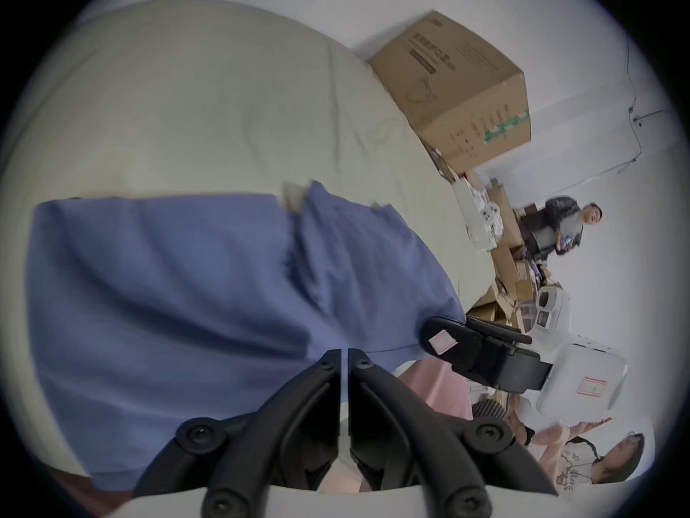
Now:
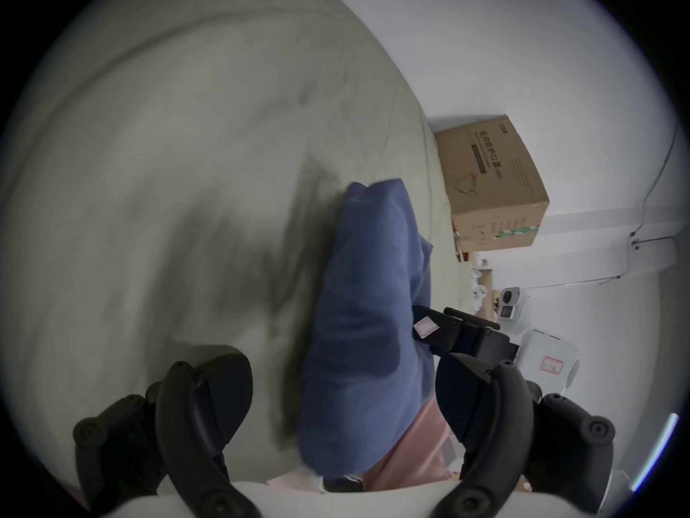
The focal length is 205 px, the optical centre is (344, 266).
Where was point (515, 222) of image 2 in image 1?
[498, 114]
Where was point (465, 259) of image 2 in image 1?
[461, 178]
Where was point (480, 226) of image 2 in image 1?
[459, 133]
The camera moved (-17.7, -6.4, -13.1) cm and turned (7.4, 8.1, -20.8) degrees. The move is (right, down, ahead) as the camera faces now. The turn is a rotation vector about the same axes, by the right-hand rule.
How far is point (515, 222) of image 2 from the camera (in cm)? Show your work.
In image 1: (498, 114)
Lens distortion: too large to triangulate
Estimated depth ≈ 76.7 cm
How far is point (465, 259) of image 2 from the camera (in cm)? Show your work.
In image 1: (461, 178)
Lens distortion: too large to triangulate
Estimated depth ≈ 122.9 cm
